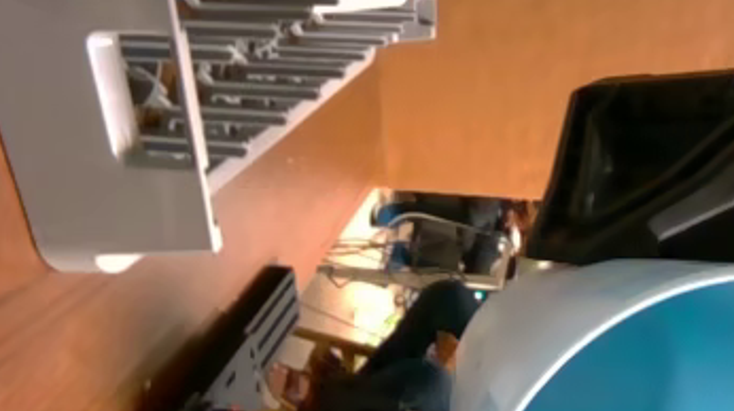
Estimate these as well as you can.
Estimate depth: the surface at (287, 346). Report lengths in millimeters. Return JSON.
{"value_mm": 679}

At what distance from the camera does the surface at (397, 47) appear? Report lengths in millimeters. Return JSON.
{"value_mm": 924}

Which would the camera see as farther away: the surface at (385, 162) or the surface at (270, 337)? Return JSON.
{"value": "surface at (385, 162)"}

